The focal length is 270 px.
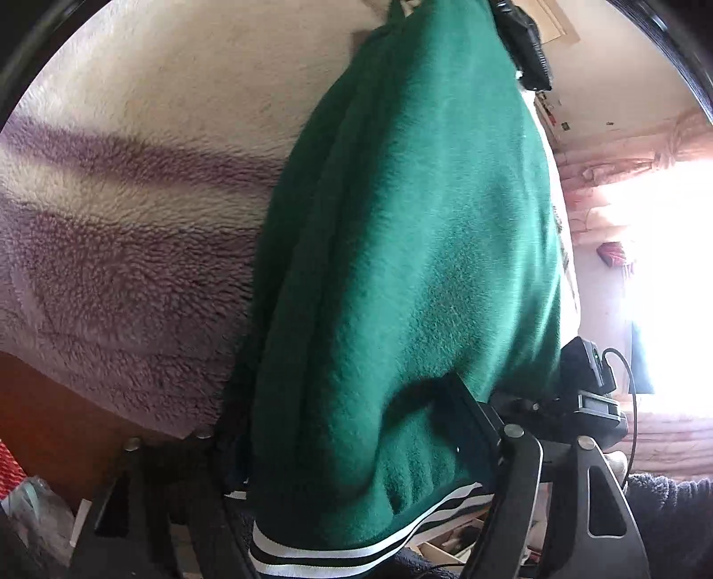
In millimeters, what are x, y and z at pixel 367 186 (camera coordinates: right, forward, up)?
(3, 83, 38)

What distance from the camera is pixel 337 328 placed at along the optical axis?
81 millimetres

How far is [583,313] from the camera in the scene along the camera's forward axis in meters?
1.047

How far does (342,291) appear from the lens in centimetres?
8.1

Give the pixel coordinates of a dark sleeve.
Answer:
(669, 512)

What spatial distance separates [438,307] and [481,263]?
0.112 feet

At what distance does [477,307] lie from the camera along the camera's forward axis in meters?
0.118

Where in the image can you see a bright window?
(669, 267)

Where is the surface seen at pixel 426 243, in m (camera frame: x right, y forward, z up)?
(0.025, 0.099, 0.022)

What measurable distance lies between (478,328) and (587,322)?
1410mm

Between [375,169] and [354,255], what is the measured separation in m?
0.031

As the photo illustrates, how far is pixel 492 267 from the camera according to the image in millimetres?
123

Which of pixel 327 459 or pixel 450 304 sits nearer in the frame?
pixel 327 459

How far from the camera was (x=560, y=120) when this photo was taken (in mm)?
1094

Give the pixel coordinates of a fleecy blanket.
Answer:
(134, 214)

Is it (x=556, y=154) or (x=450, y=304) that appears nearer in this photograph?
(x=450, y=304)

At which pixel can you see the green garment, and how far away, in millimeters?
[401, 250], 89 millimeters

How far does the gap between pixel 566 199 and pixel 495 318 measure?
5.245 ft

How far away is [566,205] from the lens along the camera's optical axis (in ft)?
3.716

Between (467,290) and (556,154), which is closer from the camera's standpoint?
(467,290)

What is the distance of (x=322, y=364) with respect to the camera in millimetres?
81

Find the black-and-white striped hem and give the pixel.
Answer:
[339, 556]
